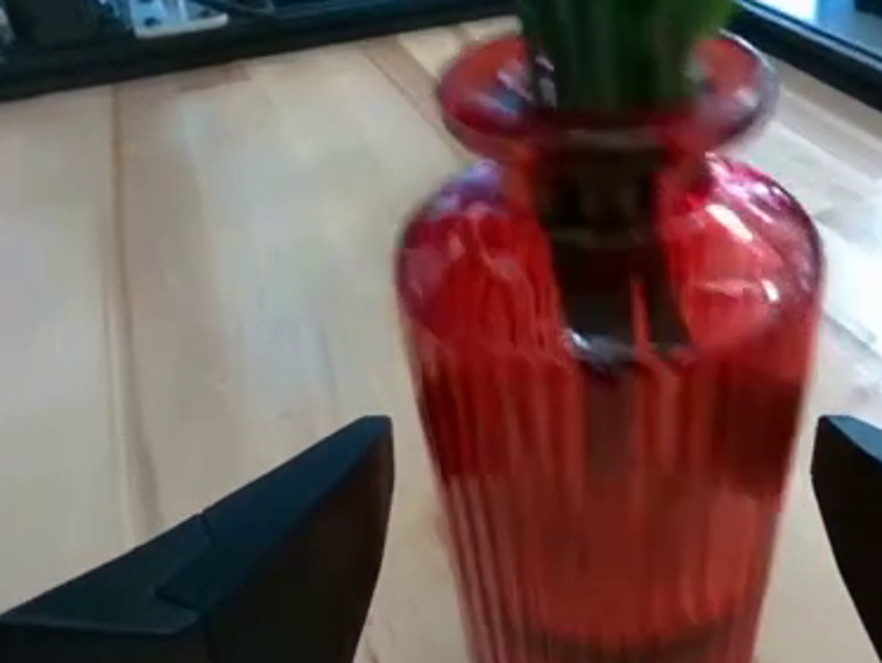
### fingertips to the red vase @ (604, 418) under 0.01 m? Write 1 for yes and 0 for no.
0

